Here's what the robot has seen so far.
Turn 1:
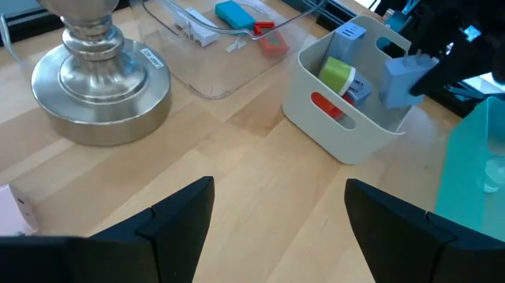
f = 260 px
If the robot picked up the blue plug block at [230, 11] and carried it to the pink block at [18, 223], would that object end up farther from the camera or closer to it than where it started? Closer.
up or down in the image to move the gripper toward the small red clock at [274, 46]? Up.
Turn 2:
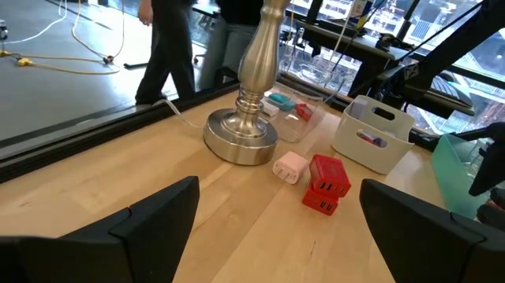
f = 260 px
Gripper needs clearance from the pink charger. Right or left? Left.
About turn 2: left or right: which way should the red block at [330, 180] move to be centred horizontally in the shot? Left.
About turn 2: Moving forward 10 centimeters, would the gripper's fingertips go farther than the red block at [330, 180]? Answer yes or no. No.
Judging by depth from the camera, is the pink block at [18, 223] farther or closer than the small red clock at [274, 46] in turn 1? Closer.
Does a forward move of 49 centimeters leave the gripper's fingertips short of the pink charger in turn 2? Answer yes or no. No.
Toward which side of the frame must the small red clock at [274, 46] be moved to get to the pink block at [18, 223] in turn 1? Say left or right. Left.
